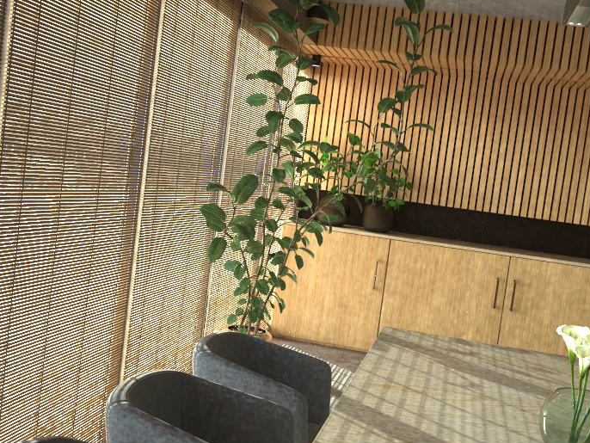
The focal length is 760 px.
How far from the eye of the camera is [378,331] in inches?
316

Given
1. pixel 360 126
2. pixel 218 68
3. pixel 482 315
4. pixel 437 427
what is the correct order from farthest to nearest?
pixel 360 126 > pixel 482 315 > pixel 218 68 > pixel 437 427

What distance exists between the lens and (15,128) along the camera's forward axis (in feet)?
10.7

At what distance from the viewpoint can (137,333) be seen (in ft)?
15.8

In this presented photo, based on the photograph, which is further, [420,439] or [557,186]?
[557,186]

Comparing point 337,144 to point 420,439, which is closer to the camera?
point 420,439

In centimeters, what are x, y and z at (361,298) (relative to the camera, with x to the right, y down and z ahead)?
(71, 81, 805)

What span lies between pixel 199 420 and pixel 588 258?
6246 millimetres

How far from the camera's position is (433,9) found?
7.19 m

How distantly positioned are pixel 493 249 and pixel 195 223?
141 inches

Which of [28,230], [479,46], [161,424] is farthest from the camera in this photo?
[479,46]

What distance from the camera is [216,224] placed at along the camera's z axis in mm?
5530

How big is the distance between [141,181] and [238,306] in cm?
262

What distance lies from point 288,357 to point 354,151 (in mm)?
4614

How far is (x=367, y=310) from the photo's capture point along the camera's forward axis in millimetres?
8042

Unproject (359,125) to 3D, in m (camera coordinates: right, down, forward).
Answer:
(0.73, -1.08, 8.59)

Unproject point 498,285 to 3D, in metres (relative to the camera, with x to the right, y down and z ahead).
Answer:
(2.06, 0.64, 7.64)

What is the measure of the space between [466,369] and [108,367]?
205cm

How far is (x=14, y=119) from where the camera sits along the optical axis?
3.24 meters

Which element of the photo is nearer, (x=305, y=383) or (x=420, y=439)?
(x=420, y=439)

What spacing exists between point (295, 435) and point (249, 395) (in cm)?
40

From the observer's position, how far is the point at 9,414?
139 inches

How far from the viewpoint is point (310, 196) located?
8.95m
